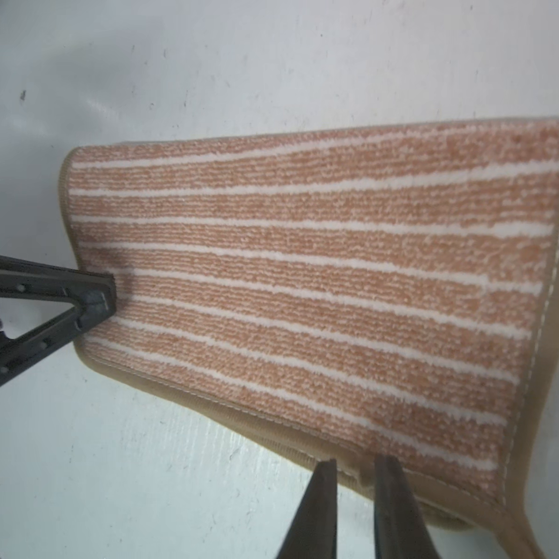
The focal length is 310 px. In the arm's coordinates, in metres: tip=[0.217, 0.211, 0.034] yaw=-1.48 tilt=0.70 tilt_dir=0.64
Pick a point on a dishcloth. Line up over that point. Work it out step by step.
Dishcloth: at (348, 276)
Going straight down, the gripper lands at: (352, 447)
Error right in the picture: about -0.001 m
Error up in the picture: about 0.056 m
Picture right, in the arm's axes = (cos(yaw), sin(yaw)) = (cos(-1.48), sin(-1.48)) = (0.091, -0.996)
Picture up, in the arm's axes = (-sin(yaw), cos(yaw)) = (0.996, 0.091)
Move = error right * picture right + error up * picture up = -0.001 * (0.091, -0.996) + 0.056 * (0.996, 0.091) = (0.056, 0.006) m
Goal = tip + move = (0.217, 0.211) + (0.056, 0.006) = (0.273, 0.217) m
Distance to move = sqrt(0.056^2 + 0.006^2) = 0.056 m
Lined up already (within 0.02 m)? 0.056 >= 0.02, so no
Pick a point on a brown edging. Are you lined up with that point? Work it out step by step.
Brown edging: at (457, 507)
Going straight down, the gripper lands at: (352, 447)
Error right in the picture: about 0.033 m
Error up in the picture: about -0.011 m
Picture right, in the arm's axes = (cos(yaw), sin(yaw)) = (cos(-1.48), sin(-1.48)) = (0.091, -0.996)
Picture up, in the arm's axes = (-sin(yaw), cos(yaw)) = (0.996, 0.091)
Move = error right * picture right + error up * picture up = 0.033 * (0.091, -0.996) + (-0.011) * (0.996, 0.091) = (-0.008, -0.034) m
Goal = tip + move = (0.217, 0.211) + (-0.008, -0.034) = (0.209, 0.177) m
Distance to move = sqrt((-0.008)^2 + (-0.034)^2) = 0.035 m
Lined up (within 0.02 m)? 0.035 >= 0.02, so no
